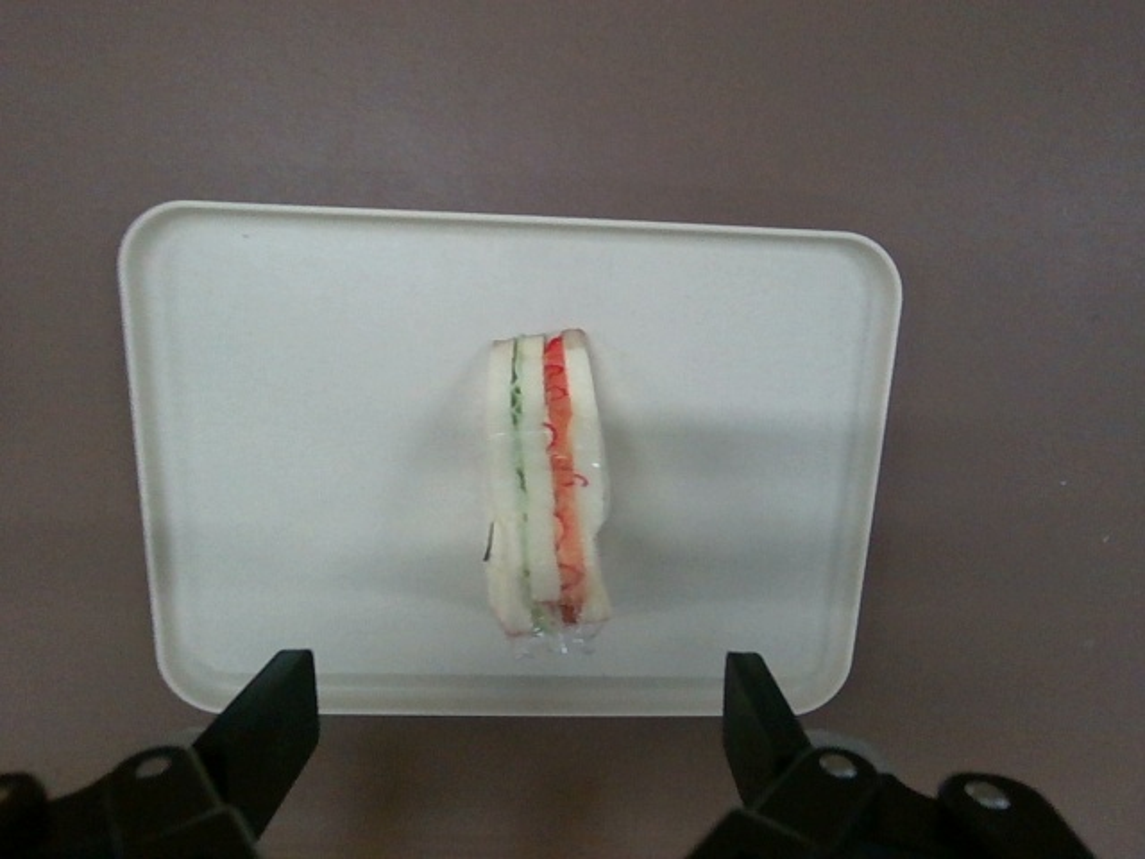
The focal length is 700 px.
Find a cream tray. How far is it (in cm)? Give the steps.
Position in the image: (269, 450)
Opposite edges: (136, 455), (877, 475)
Size in the image = √((877 - 136)² + (475 - 455)²) = 741 px
Physical size ≈ 38.4 cm
Distance from the camera = focal length × physical size / size in the image = 700 × 38.4 / 741 = 36.3 cm
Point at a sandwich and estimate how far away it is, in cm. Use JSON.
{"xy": [546, 498], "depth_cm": 31.2}
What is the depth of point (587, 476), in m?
0.319
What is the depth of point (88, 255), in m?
0.330
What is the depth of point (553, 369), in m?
0.332
